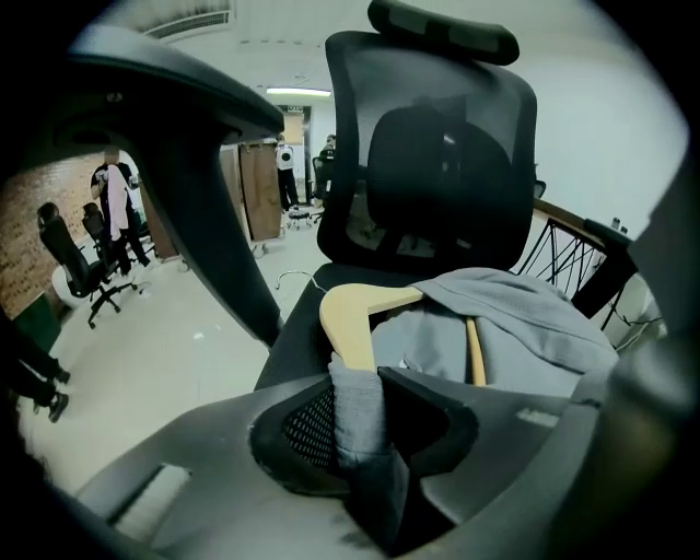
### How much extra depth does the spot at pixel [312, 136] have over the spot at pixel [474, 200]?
2.737m behind.

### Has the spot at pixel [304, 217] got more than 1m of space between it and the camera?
Yes

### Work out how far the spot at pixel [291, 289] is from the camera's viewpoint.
The depth is 1.183m.

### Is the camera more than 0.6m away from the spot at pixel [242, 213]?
Yes

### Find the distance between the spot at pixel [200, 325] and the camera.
Close to 0.790m.

